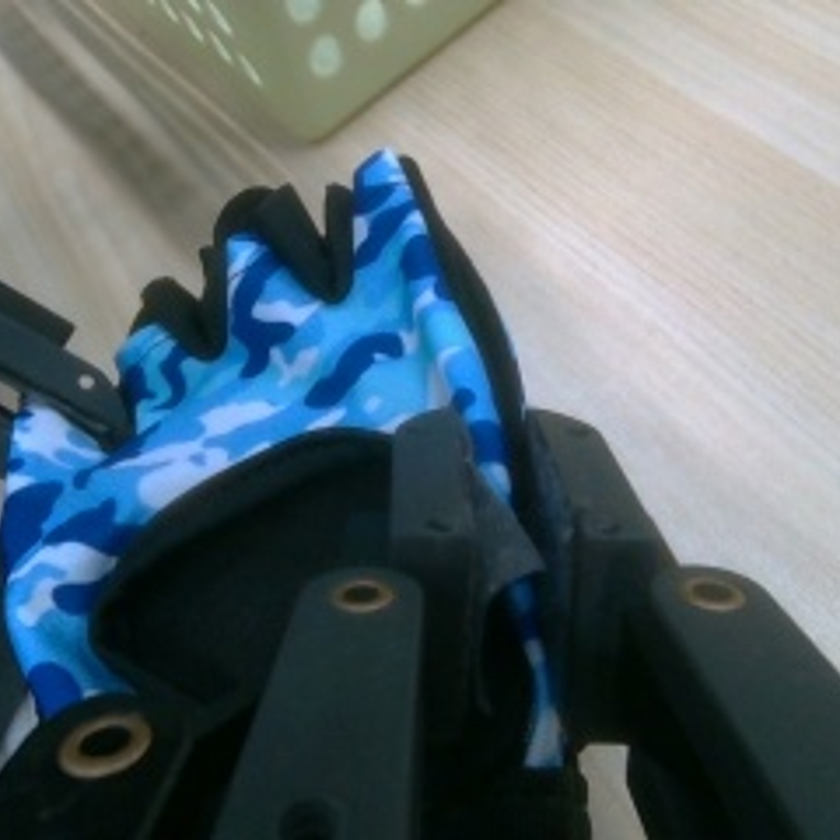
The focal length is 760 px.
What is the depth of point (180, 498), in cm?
9.7
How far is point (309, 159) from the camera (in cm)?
20.6
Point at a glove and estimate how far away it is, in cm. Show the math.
Position in the image: (341, 334)
Endpoints: (5, 535), (485, 290)
Size in the image = √((485 − 5)² + (535 − 290)²) = 539 px
Real size ≈ 7.0 cm
Depth = focal length × real size ÷ size in the image = 760 × 7.0 ÷ 539 = 9.9 cm
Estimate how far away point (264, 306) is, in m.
0.110
